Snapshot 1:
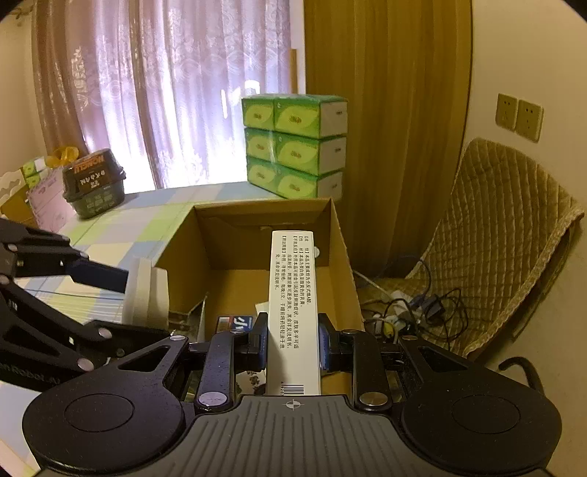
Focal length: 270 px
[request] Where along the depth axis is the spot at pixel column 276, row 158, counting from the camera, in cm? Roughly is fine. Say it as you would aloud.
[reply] Sixty-three centimetres
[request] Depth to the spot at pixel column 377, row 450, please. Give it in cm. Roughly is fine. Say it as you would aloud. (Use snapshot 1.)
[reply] Four centimetres
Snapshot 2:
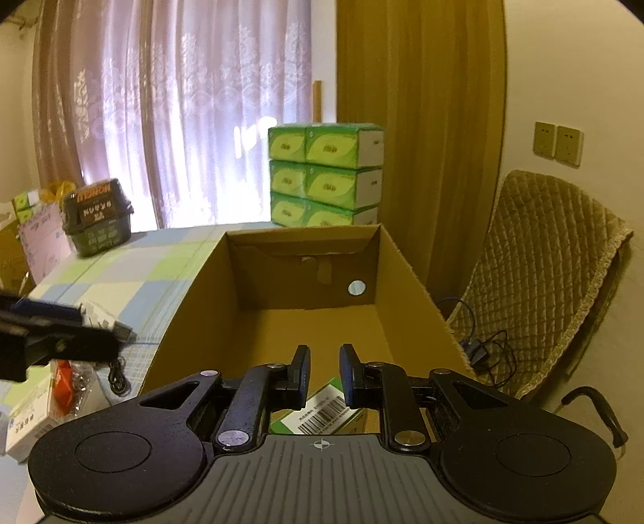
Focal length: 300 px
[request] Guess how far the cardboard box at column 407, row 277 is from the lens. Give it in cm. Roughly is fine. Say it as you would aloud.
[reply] Twenty-nine centimetres
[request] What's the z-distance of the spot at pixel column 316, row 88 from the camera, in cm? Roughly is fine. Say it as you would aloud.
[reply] Ninety-two centimetres
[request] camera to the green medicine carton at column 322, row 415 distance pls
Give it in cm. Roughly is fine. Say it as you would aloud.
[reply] Sixteen centimetres
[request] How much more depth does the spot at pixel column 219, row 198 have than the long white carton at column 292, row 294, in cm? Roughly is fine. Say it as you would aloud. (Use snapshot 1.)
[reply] Fifty-seven centimetres
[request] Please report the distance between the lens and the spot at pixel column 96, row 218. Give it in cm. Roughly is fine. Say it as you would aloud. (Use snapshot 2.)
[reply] Fifty-nine centimetres
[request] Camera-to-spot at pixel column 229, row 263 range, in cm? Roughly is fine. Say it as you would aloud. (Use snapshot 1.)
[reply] Forty-six centimetres
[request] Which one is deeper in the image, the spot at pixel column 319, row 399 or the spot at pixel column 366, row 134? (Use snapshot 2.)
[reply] The spot at pixel column 366, row 134
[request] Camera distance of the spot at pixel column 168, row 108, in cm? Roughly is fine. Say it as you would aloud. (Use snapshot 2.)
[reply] One hundred twenty-four centimetres
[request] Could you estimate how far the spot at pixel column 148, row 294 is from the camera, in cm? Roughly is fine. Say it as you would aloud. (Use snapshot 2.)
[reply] Forty-eight centimetres
